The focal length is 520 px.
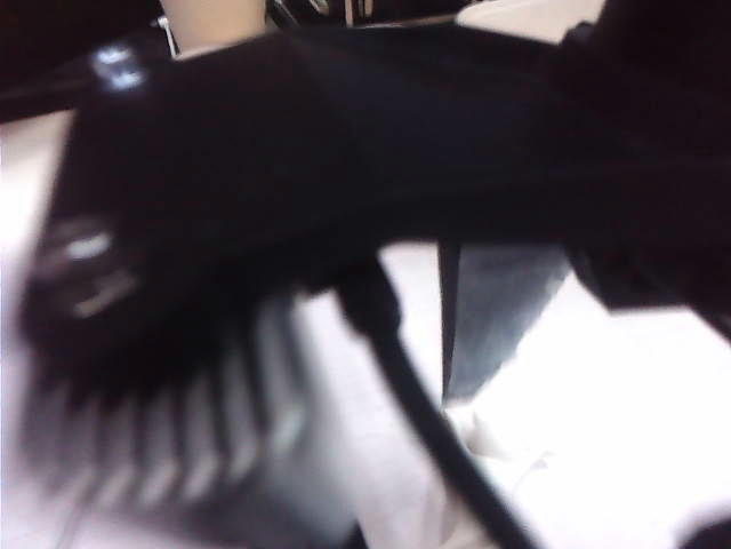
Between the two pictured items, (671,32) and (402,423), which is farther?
(402,423)

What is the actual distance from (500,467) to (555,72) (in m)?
0.148

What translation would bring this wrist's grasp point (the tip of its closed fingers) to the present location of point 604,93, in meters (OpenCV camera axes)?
(0.043, -0.065, -0.018)

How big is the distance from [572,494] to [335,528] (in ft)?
0.276

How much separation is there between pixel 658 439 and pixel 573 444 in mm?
32

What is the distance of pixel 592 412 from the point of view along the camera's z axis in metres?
0.205

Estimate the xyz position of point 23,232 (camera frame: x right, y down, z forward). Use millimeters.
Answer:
(-191, -23, 282)

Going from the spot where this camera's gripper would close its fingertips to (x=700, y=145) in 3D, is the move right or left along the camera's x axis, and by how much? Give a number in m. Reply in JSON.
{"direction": "right", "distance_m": 0.049}

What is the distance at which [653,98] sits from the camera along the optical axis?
0.228 feet

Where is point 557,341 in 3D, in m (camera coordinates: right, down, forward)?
(0.080, 0.029, 0.229)

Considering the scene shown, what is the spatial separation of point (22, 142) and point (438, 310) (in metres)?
0.298

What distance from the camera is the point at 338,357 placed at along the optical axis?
22.4 centimetres

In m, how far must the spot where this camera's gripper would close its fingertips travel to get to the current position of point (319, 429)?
0.110

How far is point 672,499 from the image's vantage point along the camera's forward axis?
18.2 cm

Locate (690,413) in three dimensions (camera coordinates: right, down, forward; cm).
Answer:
(12.4, 5.4, 20.4)

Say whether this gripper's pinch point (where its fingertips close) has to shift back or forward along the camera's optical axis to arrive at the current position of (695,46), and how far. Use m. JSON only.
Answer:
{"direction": "back", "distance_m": 0.031}

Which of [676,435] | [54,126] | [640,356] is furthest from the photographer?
[54,126]

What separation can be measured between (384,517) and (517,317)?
0.088 m

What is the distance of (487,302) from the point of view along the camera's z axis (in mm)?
138

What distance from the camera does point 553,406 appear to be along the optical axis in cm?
20.7

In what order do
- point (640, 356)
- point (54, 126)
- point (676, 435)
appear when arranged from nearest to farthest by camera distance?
point (676, 435), point (640, 356), point (54, 126)

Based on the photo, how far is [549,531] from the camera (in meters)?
0.176

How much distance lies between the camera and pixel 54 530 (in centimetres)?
17.8

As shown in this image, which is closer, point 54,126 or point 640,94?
point 640,94

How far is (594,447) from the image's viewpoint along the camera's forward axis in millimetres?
195

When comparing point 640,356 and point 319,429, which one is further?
point 640,356
